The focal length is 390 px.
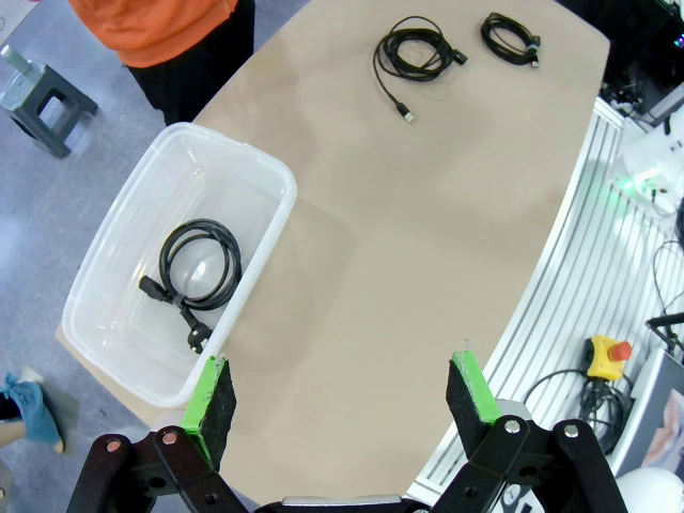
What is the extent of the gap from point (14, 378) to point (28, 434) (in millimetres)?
279

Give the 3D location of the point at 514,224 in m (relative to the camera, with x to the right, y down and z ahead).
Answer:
(0.275, -0.062, 0.570)

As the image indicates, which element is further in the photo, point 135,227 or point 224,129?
point 224,129

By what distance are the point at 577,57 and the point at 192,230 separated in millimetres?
849

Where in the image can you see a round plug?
(198, 270)

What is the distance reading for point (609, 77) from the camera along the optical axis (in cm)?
169.1

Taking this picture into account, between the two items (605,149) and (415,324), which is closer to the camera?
(415,324)

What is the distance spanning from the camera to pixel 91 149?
1.555 meters

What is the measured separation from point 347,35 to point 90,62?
190.3cm

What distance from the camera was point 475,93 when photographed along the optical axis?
61.7 cm

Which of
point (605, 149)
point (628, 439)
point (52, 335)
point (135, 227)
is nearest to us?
point (135, 227)

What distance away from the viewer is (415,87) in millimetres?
615

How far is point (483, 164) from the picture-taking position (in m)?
0.589

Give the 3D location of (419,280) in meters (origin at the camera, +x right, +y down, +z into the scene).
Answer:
(0.113, 0.024, 0.549)

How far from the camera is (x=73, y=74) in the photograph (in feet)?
5.423

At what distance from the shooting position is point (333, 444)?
50.2cm

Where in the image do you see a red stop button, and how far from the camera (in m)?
[606,354], 0.616 m

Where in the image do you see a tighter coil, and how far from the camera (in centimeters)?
[510, 36], 65.2 centimeters

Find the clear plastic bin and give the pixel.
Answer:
(258, 176)

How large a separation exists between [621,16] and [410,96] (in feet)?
5.349

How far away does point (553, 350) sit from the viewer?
0.679 meters
